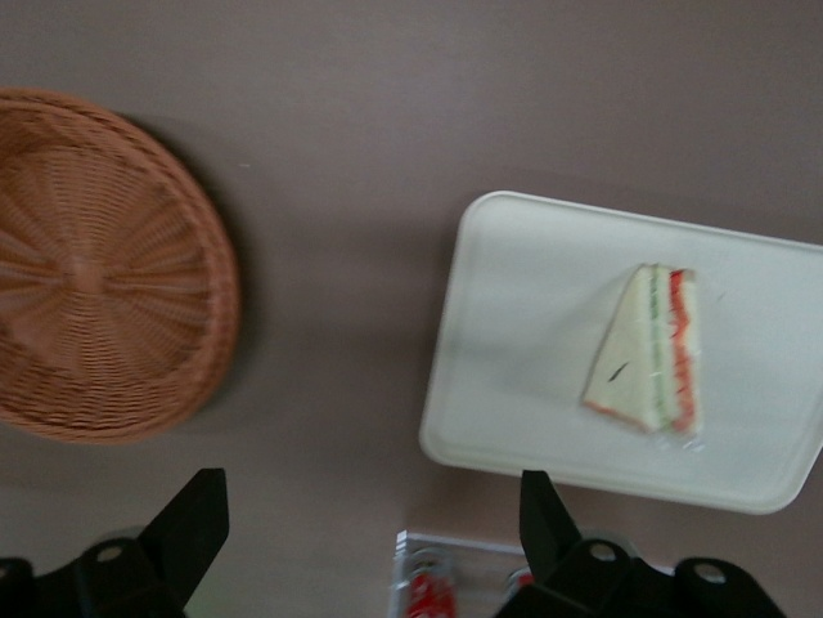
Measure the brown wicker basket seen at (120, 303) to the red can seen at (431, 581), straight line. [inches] 15.7 inches
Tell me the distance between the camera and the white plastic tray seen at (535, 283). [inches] 17.3 inches
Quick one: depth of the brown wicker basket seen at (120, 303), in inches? 17.6 inches
